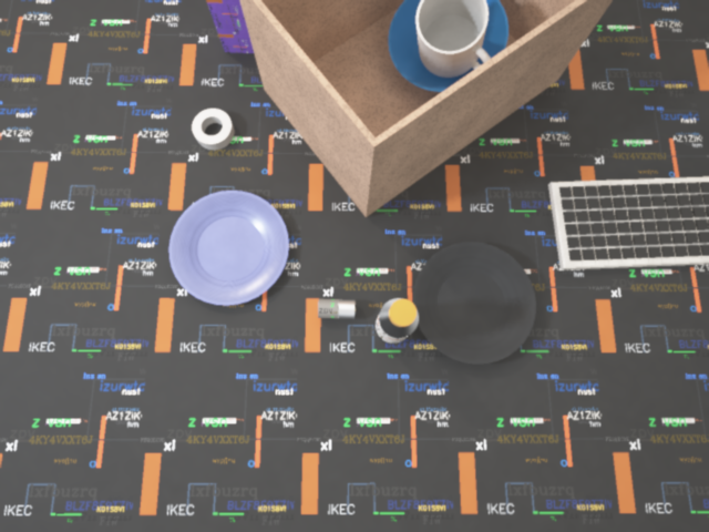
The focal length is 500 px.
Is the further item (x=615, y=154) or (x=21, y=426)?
(x=615, y=154)

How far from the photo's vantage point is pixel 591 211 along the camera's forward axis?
720 mm

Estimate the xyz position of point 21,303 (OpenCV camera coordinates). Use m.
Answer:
(-0.461, 0.051, 0.693)

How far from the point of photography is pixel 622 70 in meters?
0.795

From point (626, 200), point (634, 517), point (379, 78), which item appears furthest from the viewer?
point (379, 78)

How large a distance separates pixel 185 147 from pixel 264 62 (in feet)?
0.590

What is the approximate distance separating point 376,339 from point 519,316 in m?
0.198

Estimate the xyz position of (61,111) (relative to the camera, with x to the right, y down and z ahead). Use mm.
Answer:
(-447, -236, 763)

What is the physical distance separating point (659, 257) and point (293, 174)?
1.767ft

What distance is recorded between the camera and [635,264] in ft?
2.316

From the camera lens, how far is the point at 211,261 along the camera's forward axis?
2.321 feet

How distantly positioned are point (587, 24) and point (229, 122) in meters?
0.504

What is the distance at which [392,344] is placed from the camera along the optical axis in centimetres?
68.8

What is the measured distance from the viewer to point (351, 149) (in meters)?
0.585

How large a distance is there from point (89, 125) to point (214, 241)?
272 millimetres

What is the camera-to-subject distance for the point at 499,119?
2.473ft

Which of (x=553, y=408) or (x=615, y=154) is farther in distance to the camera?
(x=615, y=154)

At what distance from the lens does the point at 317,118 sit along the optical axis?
62.6 centimetres

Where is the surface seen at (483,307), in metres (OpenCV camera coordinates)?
(0.180, 0.058, 0.698)

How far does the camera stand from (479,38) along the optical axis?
0.640 meters

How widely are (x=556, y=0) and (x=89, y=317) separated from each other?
2.549ft

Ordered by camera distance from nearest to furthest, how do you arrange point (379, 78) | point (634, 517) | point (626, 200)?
point (634, 517) < point (626, 200) < point (379, 78)
